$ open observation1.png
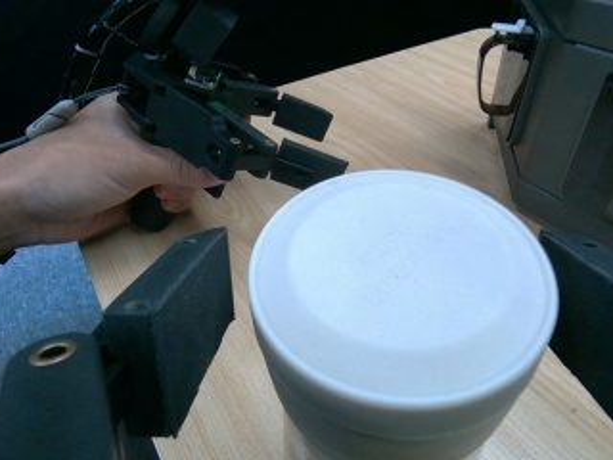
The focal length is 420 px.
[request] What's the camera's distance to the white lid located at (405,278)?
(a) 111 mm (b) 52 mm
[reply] b
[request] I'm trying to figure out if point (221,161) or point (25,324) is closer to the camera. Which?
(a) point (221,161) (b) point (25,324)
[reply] a
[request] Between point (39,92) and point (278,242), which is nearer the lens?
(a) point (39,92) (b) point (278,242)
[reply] b
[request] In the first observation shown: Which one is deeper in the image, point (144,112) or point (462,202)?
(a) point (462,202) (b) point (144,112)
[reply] b
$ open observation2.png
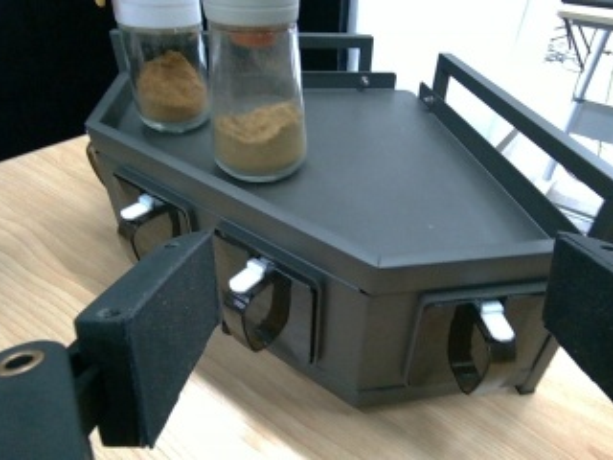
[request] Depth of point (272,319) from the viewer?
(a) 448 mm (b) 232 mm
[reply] b
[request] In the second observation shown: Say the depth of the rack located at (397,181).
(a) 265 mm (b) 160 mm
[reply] a
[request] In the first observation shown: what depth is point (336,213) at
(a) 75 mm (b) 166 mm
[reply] a
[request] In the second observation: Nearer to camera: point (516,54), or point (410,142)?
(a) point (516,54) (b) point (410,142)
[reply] b
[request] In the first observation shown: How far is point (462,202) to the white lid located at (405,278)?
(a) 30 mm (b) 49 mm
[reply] a
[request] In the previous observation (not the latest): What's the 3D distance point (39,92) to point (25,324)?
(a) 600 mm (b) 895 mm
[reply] a
